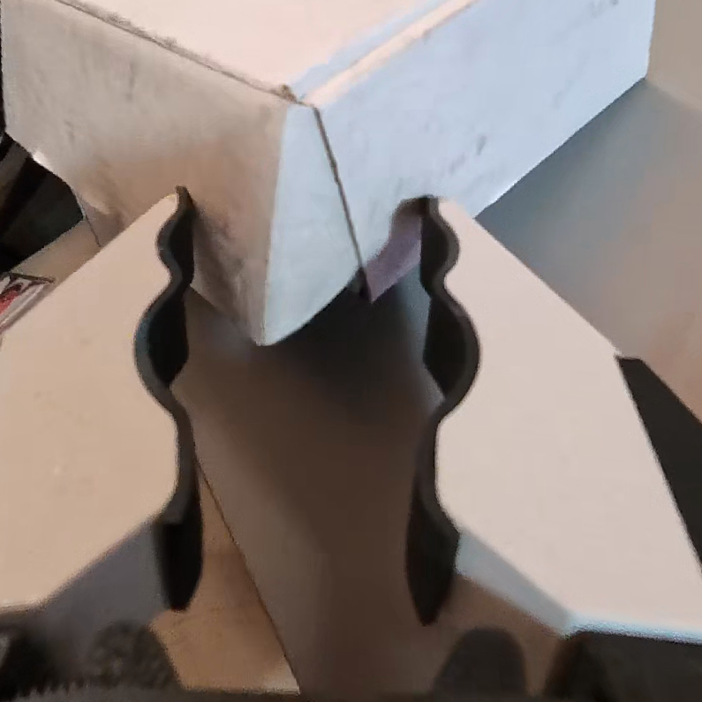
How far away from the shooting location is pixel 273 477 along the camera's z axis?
0.188 metres

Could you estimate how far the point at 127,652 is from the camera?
2.41 inches

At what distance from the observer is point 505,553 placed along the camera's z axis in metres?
0.072

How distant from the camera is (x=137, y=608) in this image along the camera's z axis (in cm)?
7.3

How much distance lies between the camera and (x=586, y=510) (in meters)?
0.076

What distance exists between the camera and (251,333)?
145mm
